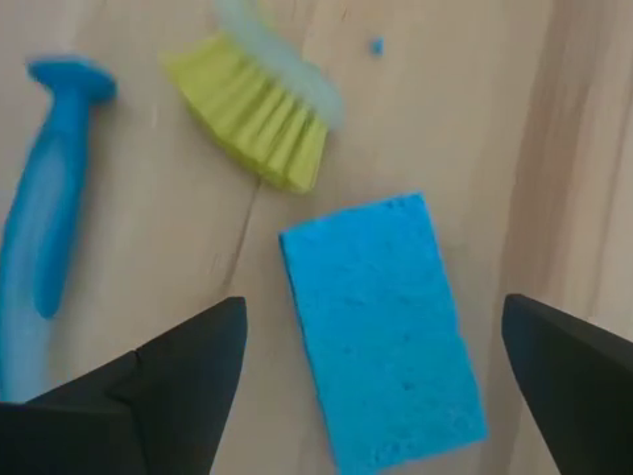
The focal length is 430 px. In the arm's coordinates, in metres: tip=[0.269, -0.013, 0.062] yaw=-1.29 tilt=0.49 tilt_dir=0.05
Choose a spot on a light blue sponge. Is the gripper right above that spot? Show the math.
Light blue sponge: at (383, 330)
Going straight down, the gripper lands at: (346, 305)
Offset right in the image ≈ 0.015 m
Offset up in the image ≈ -0.010 m
Image right, in the arm's axes = (cos(yaw), sin(yaw)) = (cos(-1.29), sin(-1.29)) = (0.277, -0.961)
Image up, in the arm's axes = (-sin(yaw), cos(yaw)) = (0.961, 0.277)
Move = offset right × image right + offset up × image up = 0.015 × (0.277, -0.961) + (-0.010) × (0.961, 0.277) = (-0.005, -0.017) m
Goal = tip + move = (0.269, -0.013) + (-0.005, -0.017) = (0.264, -0.030) m
Length of the move = √((-0.005)² + (-0.017)²) = 0.018 m
Lined up (within 0.02 m)? 0.018 < 0.02, so yes
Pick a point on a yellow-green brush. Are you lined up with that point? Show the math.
Yellow-green brush: at (261, 114)
Going straight down, the gripper lands at: (346, 305)
Offset right in the image ≈ -0.033 m
Offset up in the image ≈ 0.069 m
Image right, in the arm's axes = (cos(yaw), sin(yaw)) = (cos(-1.29), sin(-1.29)) = (0.277, -0.961)
Image up, in the arm's axes = (-sin(yaw), cos(yaw)) = (0.961, 0.277)
Move = offset right × image right + offset up × image up = -0.033 × (0.277, -0.961) + 0.069 × (0.961, 0.277) = (0.057, 0.051) m
Goal = tip + move = (0.269, -0.013) + (0.057, 0.051) = (0.326, 0.038) m
Length of the move = √(0.057² + 0.051²) = 0.076 m
Lined up (within 0.02 m)? 0.076 ≥ 0.02, so no
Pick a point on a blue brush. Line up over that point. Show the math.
Blue brush: at (45, 238)
Going straight down, the gripper lands at: (346, 305)
Offset right in the image ≈ -0.109 m
Offset up in the image ≈ 0.023 m
Image right, in the arm's axes = (cos(yaw), sin(yaw)) = (cos(-1.29), sin(-1.29)) = (0.277, -0.961)
Image up, in the arm's axes = (-sin(yaw), cos(yaw)) = (0.961, 0.277)
Move = offset right × image right + offset up × image up = -0.109 × (0.277, -0.961) + 0.023 × (0.961, 0.277) = (-0.008, 0.111) m
Goal = tip + move = (0.269, -0.013) + (-0.008, 0.111) = (0.261, 0.098) m
Length of the move = √((-0.008)² + 0.111²) = 0.111 m
Lined up already (within 0.02 m)? 0.111 ≥ 0.02, so no
